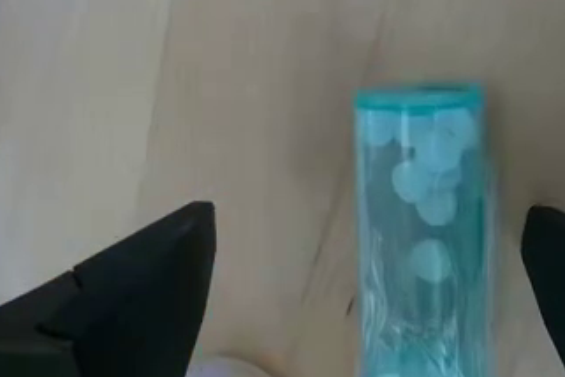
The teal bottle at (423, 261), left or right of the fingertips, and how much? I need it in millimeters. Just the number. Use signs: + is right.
+7

